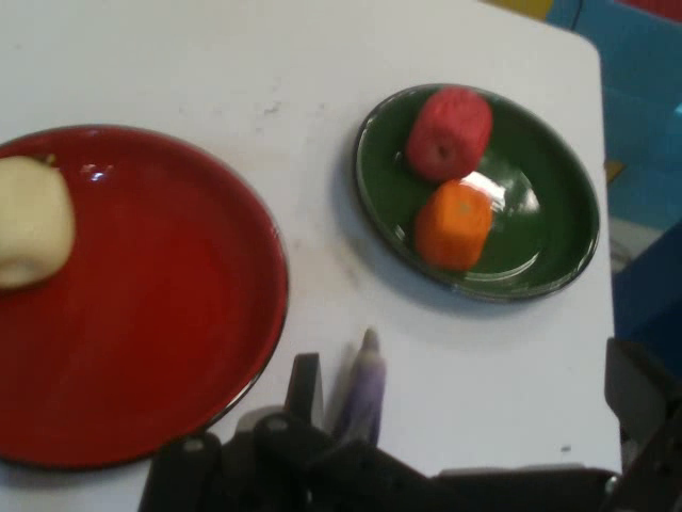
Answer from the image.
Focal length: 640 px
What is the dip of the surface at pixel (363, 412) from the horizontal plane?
8°
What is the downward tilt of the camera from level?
56°
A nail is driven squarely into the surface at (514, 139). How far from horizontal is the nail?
50°
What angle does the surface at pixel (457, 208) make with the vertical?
84°
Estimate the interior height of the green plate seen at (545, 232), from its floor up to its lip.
2.9 centimetres
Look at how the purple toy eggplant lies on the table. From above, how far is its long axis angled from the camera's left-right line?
73°
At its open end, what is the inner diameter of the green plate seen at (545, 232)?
21.2 centimetres
